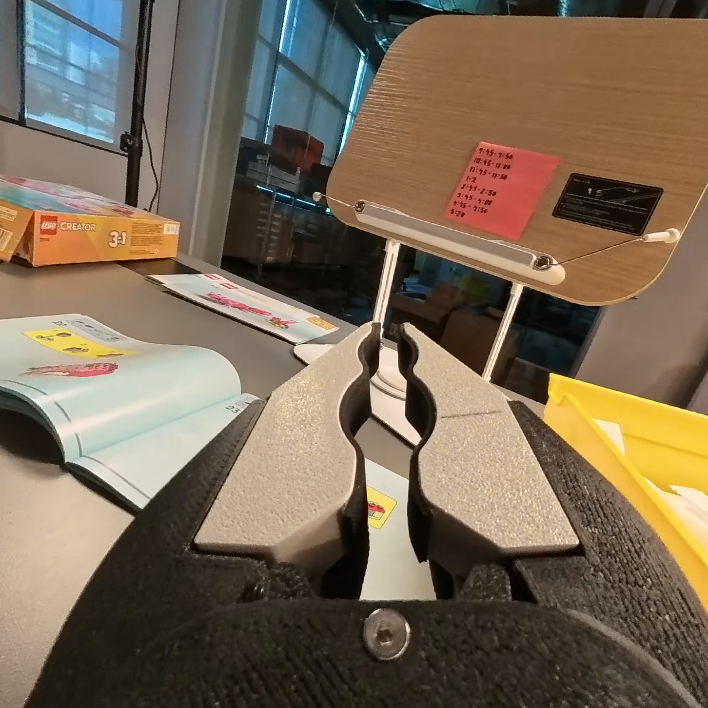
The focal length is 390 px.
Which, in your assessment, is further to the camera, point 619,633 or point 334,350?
point 334,350

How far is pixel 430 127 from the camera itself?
0.393 m

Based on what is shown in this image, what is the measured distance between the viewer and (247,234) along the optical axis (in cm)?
390.4

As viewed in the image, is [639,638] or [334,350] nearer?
[639,638]

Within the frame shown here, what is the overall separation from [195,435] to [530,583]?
23.4 centimetres

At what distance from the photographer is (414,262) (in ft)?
14.318

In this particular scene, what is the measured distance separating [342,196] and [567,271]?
0.248 m

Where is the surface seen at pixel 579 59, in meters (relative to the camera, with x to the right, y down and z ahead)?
(0.197, -0.255, 0.327)

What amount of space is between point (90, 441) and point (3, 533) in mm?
57

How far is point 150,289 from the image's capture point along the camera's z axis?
0.513 m

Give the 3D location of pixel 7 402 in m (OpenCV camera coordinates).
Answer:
(-0.180, 0.025, 0.225)

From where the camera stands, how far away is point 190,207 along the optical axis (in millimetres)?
3412

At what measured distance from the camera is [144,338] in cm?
37.3

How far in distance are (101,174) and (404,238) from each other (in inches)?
139.41

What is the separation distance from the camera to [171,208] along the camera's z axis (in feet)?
11.455

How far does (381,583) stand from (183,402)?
173 mm

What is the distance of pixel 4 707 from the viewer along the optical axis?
121mm

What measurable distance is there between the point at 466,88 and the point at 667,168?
20.0 centimetres

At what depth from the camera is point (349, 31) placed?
4569 mm

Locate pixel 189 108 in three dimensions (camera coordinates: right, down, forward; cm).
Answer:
(-125.0, -191.8, 322.7)
